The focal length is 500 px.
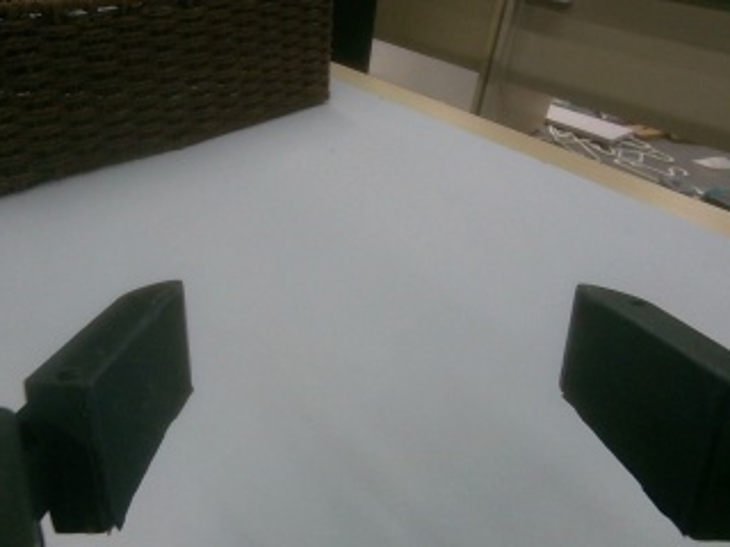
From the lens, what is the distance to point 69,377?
0.212 feet

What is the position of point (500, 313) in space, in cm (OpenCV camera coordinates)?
(7.8, 2.3, 29.3)

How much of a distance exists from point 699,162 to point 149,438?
8.261 feet

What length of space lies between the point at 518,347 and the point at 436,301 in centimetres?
5.2

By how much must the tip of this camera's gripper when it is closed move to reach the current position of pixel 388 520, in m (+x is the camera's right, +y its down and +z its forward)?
(0.008, 0.087, 0.079)

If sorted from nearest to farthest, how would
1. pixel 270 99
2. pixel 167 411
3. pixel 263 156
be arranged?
pixel 167 411, pixel 263 156, pixel 270 99

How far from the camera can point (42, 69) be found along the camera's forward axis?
31.5 cm

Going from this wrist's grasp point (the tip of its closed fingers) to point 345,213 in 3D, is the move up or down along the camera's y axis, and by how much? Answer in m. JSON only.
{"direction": "up", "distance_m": 0.053}

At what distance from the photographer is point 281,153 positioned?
42.5 cm

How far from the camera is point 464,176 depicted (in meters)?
0.422

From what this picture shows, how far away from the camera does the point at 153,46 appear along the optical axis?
1.186ft

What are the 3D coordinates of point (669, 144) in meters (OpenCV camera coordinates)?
(1.318, -0.561, 2.243)

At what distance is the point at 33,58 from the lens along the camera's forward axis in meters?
0.308

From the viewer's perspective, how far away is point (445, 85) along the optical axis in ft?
6.698

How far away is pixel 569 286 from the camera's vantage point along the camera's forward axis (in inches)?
12.56

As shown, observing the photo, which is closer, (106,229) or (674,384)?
(674,384)

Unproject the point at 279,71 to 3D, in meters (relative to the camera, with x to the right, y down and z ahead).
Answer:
(-0.080, -0.189, 0.458)

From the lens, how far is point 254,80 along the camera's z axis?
0.443m

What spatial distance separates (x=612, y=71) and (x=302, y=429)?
1633 mm

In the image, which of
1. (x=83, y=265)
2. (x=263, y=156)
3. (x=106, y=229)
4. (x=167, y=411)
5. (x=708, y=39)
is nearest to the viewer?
(x=167, y=411)

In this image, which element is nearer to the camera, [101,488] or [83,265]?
[101,488]

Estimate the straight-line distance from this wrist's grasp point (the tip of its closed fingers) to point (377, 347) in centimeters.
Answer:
15.2

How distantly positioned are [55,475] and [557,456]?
208 mm

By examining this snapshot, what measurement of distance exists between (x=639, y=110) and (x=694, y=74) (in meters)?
0.155

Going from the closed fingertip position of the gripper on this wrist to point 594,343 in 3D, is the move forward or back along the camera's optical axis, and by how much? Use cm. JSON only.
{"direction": "back", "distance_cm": 1.8}

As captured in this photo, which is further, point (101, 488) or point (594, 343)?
point (594, 343)

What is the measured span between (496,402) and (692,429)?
0.567 ft
